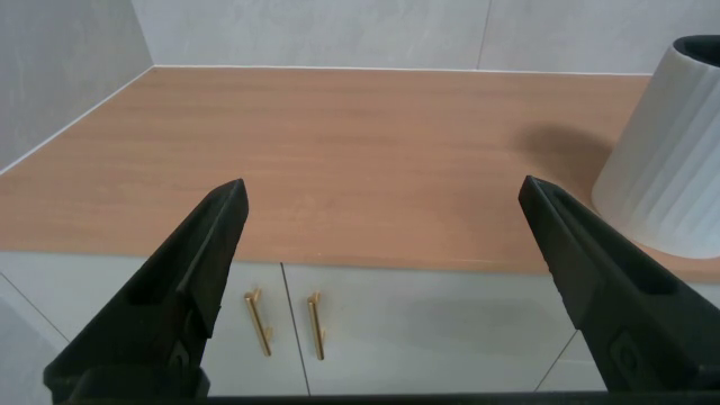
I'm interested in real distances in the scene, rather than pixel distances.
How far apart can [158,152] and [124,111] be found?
0.199 meters

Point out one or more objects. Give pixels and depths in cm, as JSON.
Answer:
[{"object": "holder", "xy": [669, 146], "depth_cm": 37.8}]

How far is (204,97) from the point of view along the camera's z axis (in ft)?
2.503

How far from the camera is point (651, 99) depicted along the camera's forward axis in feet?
1.284

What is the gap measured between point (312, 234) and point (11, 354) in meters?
0.538

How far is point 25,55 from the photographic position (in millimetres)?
588

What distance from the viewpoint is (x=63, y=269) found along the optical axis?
46.3 centimetres

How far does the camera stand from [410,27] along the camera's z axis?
2.713ft

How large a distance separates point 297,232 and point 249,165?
0.174m

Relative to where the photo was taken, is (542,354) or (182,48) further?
(182,48)

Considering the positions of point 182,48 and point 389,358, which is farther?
point 182,48

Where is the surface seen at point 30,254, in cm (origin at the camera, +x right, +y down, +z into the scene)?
(-41.0, 6.0, 44.8)

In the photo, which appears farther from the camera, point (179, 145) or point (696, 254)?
point (179, 145)

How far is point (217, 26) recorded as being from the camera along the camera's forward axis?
841 millimetres

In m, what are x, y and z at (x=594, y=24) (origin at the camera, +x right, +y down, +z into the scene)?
(0.521, -0.405, 0.805)

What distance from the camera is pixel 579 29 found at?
0.814 meters

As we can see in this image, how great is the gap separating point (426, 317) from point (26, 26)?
2.566ft

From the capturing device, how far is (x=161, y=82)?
0.827 m
